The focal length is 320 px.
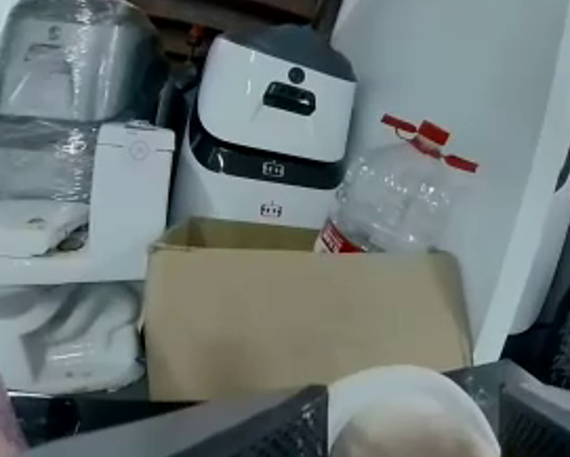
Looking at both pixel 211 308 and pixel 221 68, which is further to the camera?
pixel 221 68

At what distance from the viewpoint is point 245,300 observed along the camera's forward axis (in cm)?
46.9

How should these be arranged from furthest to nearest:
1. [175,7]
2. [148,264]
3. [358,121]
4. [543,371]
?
[175,7] → [358,121] → [543,371] → [148,264]

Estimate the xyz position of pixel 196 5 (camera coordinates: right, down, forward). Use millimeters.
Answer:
(-593, -1245, 1728)

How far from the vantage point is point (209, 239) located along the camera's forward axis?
0.949 m

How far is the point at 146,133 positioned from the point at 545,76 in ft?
2.558

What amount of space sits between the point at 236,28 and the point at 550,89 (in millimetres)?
1850

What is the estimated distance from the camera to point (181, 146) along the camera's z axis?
107.2 cm

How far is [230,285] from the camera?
0.472m

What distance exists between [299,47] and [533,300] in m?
1.117

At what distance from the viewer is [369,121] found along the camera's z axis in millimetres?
1131

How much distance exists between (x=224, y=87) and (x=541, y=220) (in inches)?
36.15

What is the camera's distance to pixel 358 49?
1.370 metres

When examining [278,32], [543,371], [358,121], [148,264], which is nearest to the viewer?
[148,264]

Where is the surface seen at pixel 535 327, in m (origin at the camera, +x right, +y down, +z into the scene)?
(0.827, 0.356, 0.821)

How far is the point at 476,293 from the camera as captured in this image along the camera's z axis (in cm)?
52.9

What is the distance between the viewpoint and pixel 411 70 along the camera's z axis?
0.870m

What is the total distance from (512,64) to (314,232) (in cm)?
74.7

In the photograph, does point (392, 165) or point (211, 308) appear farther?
point (392, 165)

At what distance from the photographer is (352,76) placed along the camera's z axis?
1050 millimetres

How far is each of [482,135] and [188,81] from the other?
1.590 m

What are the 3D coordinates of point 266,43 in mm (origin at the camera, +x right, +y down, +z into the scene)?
(-88, -549, 926)
